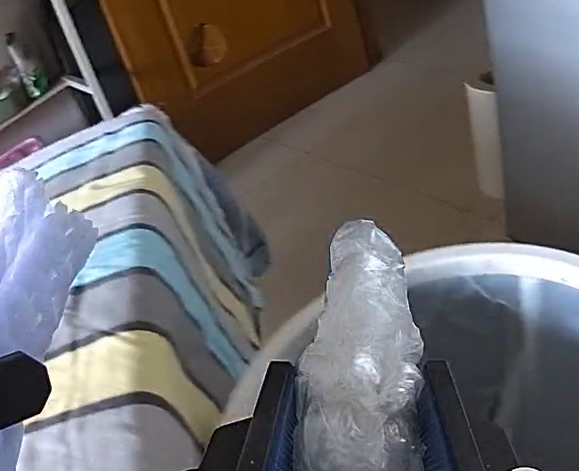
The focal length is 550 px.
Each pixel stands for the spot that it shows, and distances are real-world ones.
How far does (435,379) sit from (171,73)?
1.43 m

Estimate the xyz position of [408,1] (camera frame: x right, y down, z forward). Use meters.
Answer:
(0.550, -1.129, 2.424)

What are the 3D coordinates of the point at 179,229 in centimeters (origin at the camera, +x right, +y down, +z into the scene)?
(-8.6, -0.5, 42.1)

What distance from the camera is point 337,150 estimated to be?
1429mm

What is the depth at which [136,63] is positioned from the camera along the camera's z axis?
134.4 cm

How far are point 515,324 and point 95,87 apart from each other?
1134mm

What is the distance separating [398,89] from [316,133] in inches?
12.85

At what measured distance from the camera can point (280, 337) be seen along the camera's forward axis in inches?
12.01

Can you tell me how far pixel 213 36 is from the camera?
144.1 cm

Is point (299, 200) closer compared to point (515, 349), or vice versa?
point (515, 349)

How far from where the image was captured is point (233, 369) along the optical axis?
399 millimetres

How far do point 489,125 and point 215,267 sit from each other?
26.66 inches

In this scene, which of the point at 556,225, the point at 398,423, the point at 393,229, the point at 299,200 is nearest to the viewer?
the point at 398,423

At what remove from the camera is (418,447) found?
0.321 feet

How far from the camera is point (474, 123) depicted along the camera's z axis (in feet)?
3.32

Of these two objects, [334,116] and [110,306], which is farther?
[334,116]

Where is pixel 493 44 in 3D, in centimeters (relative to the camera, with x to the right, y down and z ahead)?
(28.5, -27.4, 71.1)

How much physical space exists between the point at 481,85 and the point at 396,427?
98.6 centimetres

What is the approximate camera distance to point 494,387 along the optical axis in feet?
1.15

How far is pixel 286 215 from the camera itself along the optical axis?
1.26 m

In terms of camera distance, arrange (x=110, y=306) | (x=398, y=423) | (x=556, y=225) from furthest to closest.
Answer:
(x=556, y=225)
(x=110, y=306)
(x=398, y=423)

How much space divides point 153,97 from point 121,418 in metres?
1.28

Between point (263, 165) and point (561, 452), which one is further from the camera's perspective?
point (263, 165)
